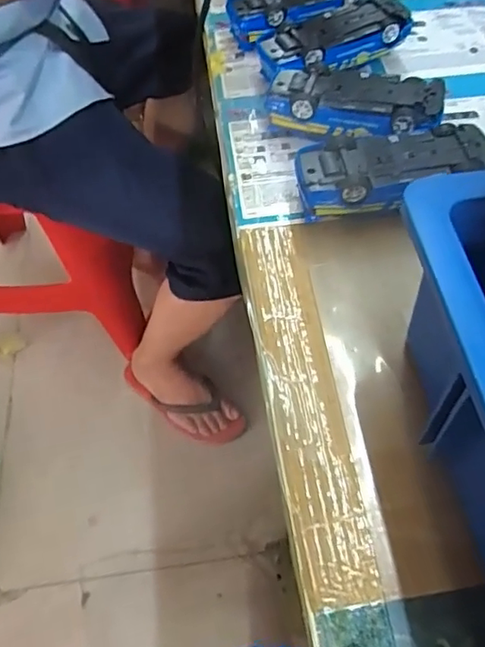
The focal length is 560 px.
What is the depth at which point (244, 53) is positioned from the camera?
1.636ft

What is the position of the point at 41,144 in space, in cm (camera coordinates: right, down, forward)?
(-24.8, -22.2, 67.7)

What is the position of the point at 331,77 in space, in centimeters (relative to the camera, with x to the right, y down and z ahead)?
(6.8, -19.0, 42.0)

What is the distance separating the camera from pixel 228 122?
45.3 cm

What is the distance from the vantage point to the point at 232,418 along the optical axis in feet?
3.499

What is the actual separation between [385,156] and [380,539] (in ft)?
0.782

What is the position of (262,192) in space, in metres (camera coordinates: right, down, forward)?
(0.015, -0.099, 0.413)

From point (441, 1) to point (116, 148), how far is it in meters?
0.412

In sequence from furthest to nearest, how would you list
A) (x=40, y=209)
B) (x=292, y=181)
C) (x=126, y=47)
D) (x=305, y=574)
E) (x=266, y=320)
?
(x=126, y=47) > (x=40, y=209) > (x=292, y=181) > (x=266, y=320) > (x=305, y=574)

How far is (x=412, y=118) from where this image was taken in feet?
1.276

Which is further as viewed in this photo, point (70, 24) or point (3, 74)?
point (70, 24)

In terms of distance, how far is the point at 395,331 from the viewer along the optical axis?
1.134ft

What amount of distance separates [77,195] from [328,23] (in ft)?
1.225

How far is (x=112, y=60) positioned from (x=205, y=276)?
1.386 ft

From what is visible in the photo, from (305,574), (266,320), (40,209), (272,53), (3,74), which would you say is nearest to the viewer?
(305,574)

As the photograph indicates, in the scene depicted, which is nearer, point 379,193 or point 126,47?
point 379,193

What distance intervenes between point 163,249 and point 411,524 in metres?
0.522

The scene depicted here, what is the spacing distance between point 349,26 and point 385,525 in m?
0.387

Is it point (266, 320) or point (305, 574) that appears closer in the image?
point (305, 574)

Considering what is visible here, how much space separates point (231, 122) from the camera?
1.484 ft

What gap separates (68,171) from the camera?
0.680 metres

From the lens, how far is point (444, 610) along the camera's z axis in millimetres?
270

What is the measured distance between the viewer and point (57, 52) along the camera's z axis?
2.474 ft
